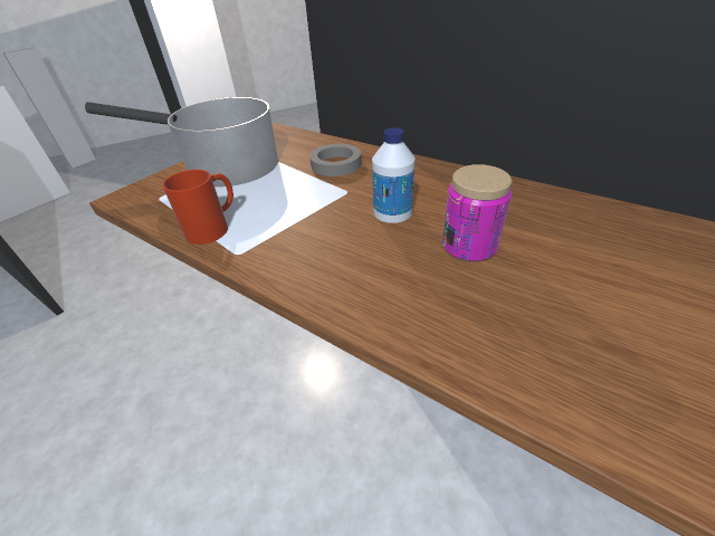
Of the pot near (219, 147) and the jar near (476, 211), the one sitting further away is the pot.
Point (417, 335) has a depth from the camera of 17 inches.
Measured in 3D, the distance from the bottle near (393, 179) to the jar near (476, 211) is 6 inches.
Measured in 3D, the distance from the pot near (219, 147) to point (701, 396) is 30 inches.
